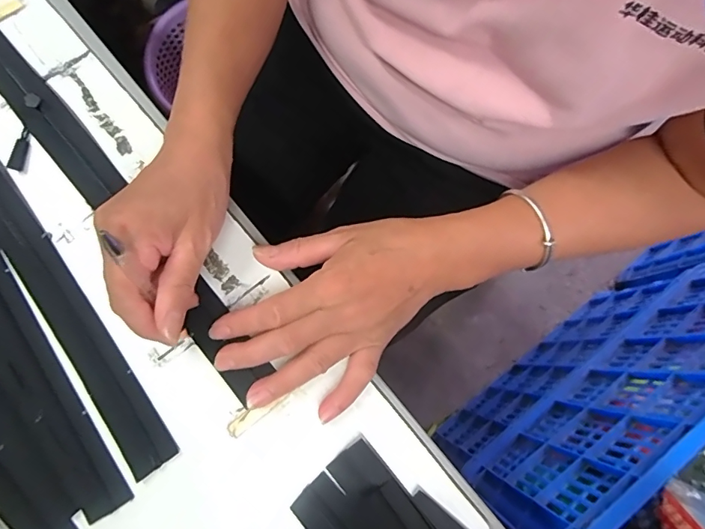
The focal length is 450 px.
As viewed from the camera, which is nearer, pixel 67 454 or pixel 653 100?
pixel 653 100

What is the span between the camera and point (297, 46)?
0.481 metres

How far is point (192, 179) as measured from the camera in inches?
10.62

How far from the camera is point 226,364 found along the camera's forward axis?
293 mm

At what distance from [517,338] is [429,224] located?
2.800 ft

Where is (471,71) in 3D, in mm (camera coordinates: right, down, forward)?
(79, -129, 310)

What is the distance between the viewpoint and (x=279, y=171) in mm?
528

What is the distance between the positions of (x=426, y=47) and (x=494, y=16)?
0.062 metres

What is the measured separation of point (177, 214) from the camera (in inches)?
10.21

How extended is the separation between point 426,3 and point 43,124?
28.0 cm

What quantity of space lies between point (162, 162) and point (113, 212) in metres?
0.046

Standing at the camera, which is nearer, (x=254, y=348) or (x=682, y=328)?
(x=254, y=348)

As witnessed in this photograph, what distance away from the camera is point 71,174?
315mm

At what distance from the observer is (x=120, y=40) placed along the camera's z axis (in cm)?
83.7

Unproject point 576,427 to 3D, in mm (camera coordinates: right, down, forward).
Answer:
(311, 228, 657)

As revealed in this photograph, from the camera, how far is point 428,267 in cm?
30.9

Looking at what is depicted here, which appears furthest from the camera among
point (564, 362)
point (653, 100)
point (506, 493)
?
point (564, 362)

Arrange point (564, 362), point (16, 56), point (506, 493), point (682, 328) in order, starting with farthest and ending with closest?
point (564, 362)
point (682, 328)
point (506, 493)
point (16, 56)

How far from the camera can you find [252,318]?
0.960 ft

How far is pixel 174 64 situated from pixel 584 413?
3.060ft

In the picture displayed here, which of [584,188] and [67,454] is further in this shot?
[584,188]

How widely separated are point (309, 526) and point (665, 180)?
1.072 feet

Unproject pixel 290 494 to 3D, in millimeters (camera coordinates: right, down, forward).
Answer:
(-41, 150, 293)
